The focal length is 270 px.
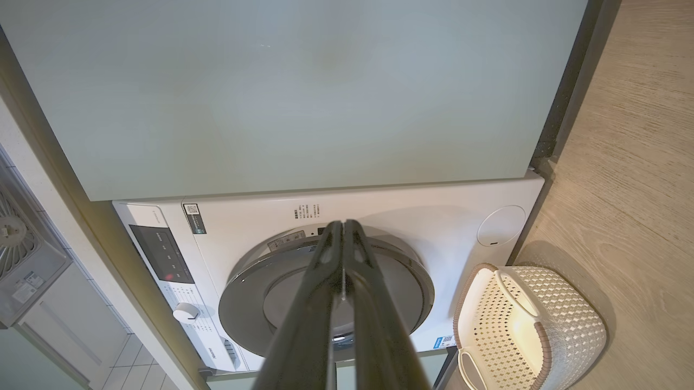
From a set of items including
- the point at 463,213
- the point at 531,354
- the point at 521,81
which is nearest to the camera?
the point at 521,81

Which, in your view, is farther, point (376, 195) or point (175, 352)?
point (175, 352)

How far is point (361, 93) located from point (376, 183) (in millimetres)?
155

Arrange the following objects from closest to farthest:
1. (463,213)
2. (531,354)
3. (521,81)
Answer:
(521,81), (463,213), (531,354)

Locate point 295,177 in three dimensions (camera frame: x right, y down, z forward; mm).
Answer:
(-81, -27, 440)

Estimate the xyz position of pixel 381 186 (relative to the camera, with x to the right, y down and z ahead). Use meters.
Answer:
(0.068, -0.013, 0.474)

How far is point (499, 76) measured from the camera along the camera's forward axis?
15.46 inches

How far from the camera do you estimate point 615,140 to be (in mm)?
401

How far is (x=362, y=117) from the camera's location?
40.2 centimetres

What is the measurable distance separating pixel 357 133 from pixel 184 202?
1.016 ft

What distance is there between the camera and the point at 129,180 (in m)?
0.405

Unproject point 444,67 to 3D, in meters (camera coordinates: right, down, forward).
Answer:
(0.146, -0.183, 0.378)

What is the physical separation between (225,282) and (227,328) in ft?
0.370

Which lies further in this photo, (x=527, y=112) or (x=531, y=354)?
(x=531, y=354)

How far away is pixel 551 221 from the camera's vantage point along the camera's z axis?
0.532 metres

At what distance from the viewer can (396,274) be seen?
0.525 meters

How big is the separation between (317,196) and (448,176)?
0.781ft

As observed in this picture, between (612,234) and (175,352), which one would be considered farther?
(175,352)

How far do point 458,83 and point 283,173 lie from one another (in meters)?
0.306

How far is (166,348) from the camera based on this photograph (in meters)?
0.606

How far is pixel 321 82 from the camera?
0.369m

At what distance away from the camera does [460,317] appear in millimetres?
657

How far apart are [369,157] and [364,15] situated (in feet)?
0.652
